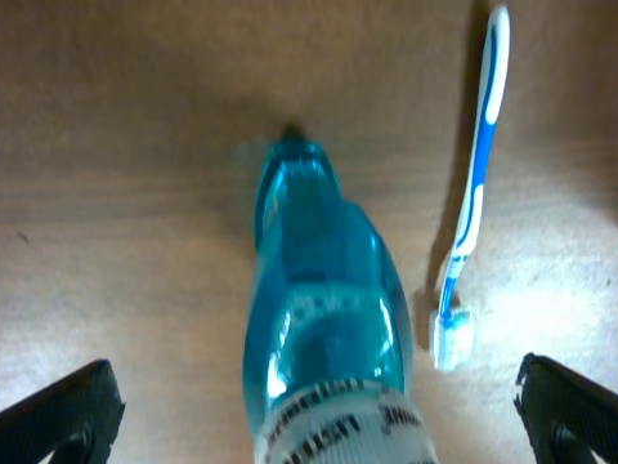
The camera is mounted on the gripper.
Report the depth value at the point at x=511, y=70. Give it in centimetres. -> Along the camera's viewing axis, the point at x=511, y=70 is 19.8cm out.
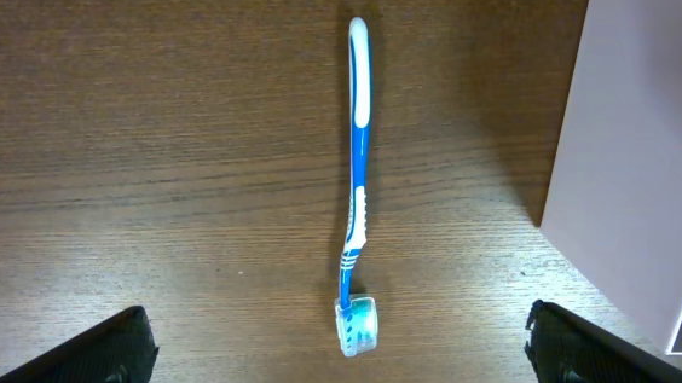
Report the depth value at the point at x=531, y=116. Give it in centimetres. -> Along the camera's viewing axis, the point at x=531, y=116 is 20.1cm out.
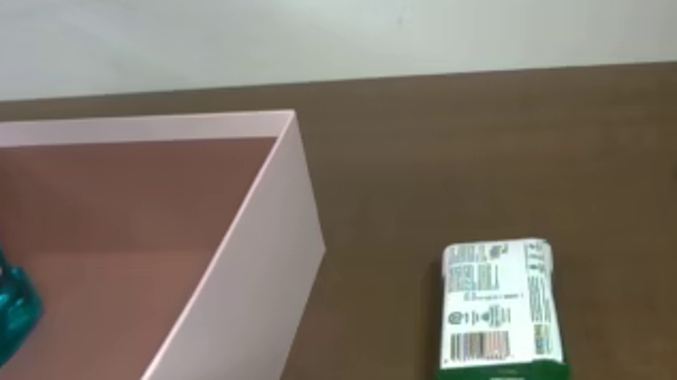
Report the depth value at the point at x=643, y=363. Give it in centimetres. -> Along the camera's viewing axis, the point at x=643, y=363 is 30.2cm out.
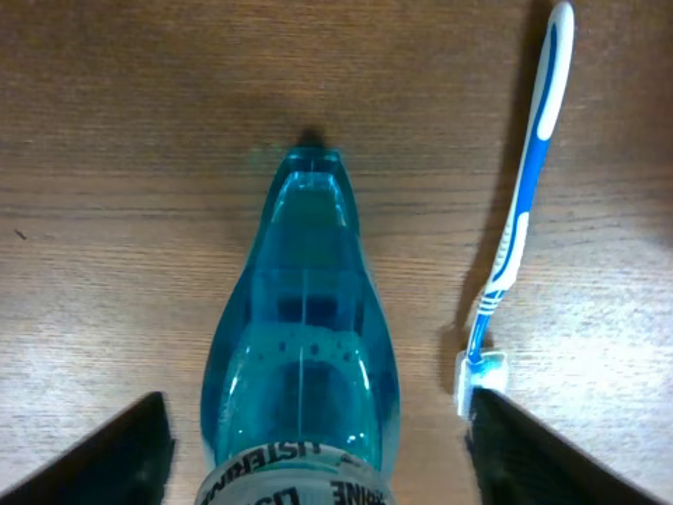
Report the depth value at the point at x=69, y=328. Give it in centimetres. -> Along the camera's viewing axis, the point at x=69, y=328 is 22.3cm out.
